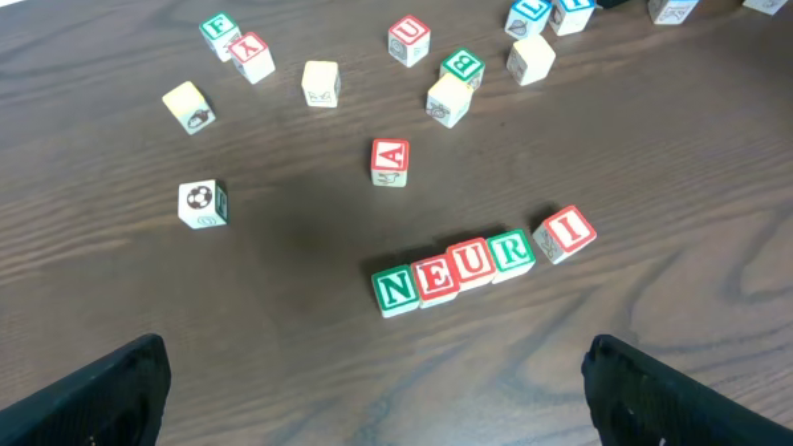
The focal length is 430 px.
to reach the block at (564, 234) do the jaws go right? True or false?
true
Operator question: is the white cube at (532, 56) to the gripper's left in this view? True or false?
false
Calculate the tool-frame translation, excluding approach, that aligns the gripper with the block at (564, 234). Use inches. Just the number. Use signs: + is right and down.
[5.7, 3.5]
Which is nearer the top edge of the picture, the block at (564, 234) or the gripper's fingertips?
the block at (564, 234)
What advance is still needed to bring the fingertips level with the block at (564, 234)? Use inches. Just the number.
8.3
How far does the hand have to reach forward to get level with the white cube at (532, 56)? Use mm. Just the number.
341
